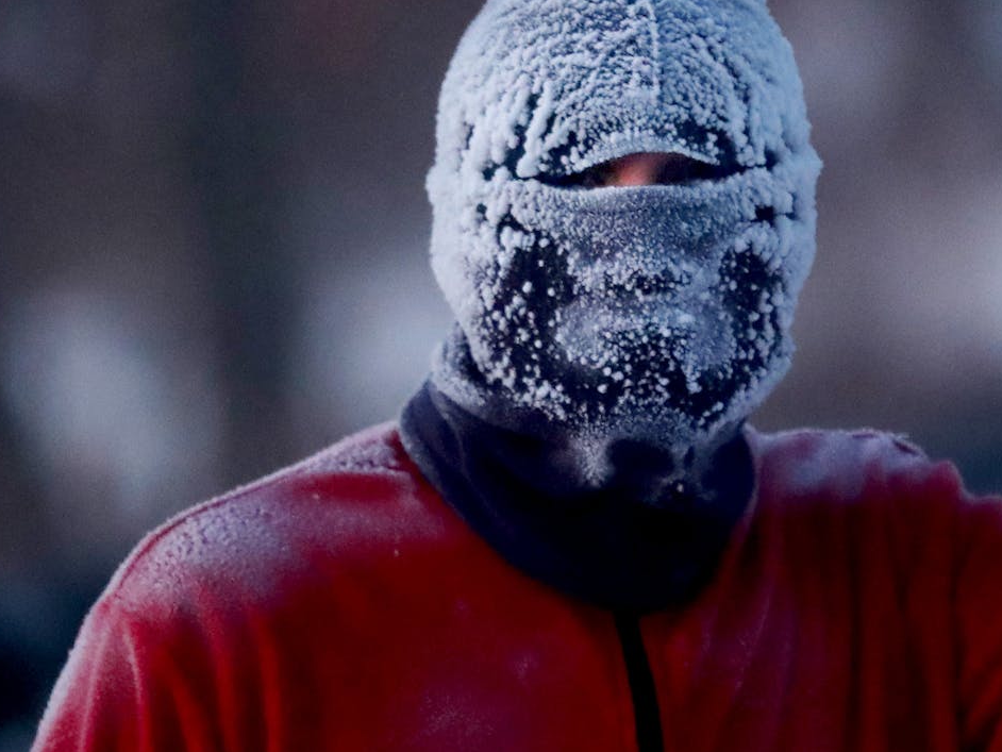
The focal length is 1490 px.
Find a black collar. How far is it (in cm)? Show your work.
Pixel: (582, 522)
Edges: (405, 450), (721, 553)
Span in pixels = √((721 − 405)² + (553 − 450)²) = 332 px
Real span ≈ 18.8 cm
Depth = focal length × real span / span in pixels = 1490 × 18.8 / 332 = 84.4 cm
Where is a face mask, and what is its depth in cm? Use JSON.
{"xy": [619, 256], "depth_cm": 81.2}
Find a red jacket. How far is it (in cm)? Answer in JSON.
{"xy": [748, 668], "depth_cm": 87.4}
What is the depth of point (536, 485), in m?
0.839
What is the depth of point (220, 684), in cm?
78.2
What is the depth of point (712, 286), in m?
0.838
